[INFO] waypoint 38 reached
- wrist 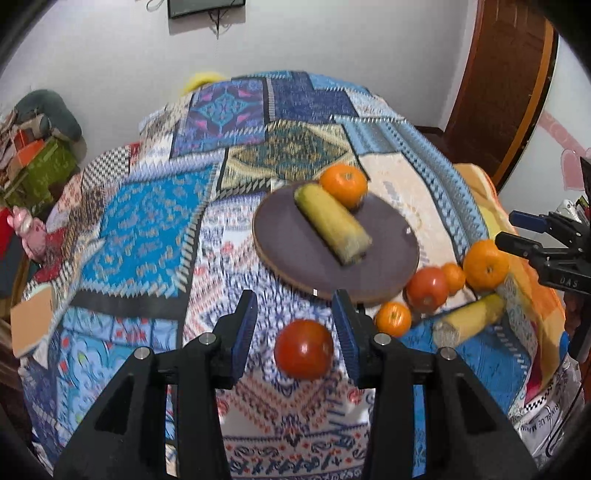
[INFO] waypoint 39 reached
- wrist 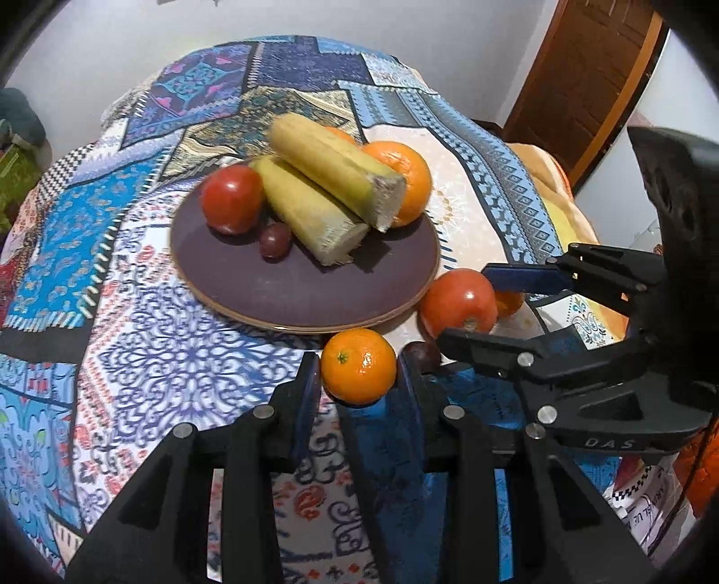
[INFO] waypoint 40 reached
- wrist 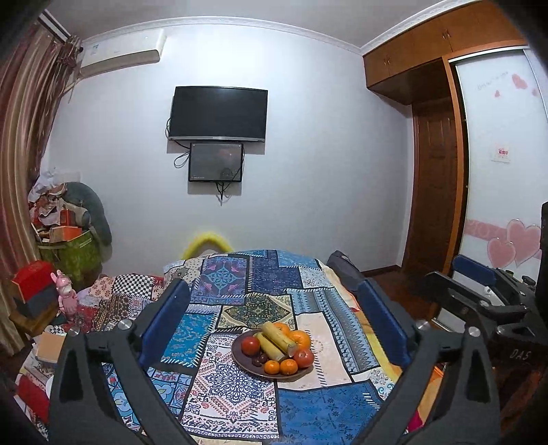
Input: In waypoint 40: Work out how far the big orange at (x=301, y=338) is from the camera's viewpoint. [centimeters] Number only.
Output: 43.8
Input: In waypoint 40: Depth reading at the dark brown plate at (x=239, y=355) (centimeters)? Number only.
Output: 40.7
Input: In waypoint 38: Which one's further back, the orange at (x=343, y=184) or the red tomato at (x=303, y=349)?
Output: orange
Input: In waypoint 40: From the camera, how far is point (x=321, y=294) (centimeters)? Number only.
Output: 71.6
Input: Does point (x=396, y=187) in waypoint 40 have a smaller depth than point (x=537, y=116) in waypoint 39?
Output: no
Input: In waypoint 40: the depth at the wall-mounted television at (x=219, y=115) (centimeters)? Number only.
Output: 137.4
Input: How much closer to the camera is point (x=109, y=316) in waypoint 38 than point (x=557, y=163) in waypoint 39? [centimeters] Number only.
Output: 10.1
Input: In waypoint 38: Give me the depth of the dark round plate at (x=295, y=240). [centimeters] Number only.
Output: 24.8
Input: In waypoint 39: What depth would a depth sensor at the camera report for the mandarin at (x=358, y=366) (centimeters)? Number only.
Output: 11.1
